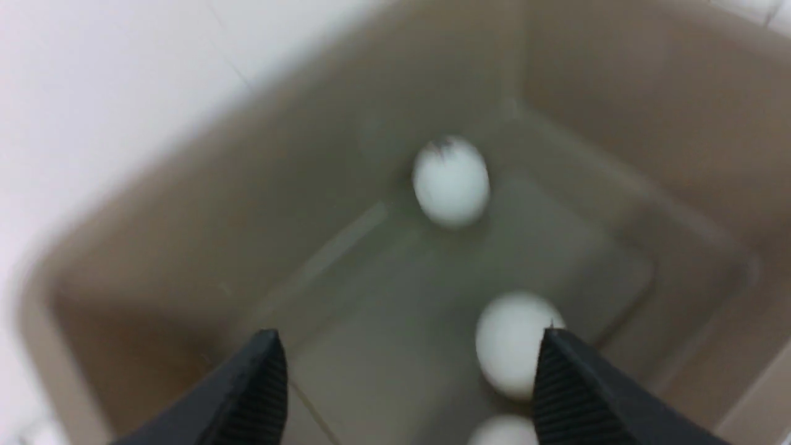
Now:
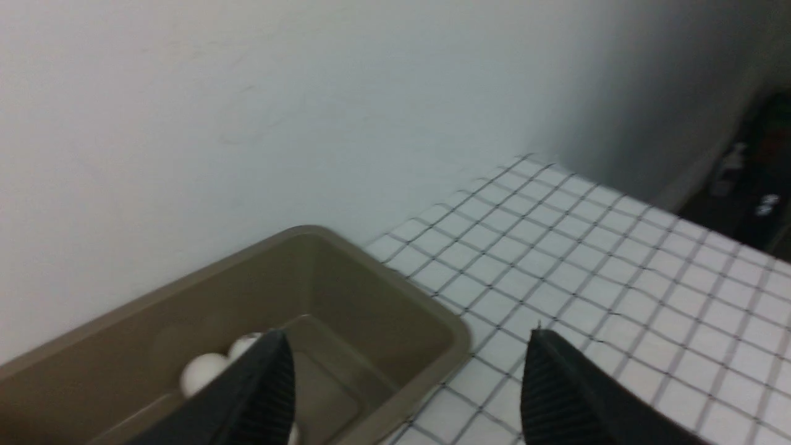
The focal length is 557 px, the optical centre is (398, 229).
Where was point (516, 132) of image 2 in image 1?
out of view
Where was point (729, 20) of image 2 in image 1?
out of view
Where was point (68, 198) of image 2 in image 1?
out of view
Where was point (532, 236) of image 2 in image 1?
out of view
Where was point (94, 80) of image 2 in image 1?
out of view
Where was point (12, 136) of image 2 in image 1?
out of view
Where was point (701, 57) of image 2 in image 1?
out of view
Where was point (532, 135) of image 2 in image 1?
out of view
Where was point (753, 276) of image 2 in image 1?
out of view
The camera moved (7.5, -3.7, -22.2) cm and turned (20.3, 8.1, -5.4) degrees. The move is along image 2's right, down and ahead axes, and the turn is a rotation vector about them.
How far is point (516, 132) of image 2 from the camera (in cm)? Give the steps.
Same point in image 1: out of view, so can't triangulate
Depth by eye ≈ 74.3 cm
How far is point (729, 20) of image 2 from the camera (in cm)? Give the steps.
Same point in image 1: out of view, so can't triangulate
Depth by eye ≈ 118.9 cm
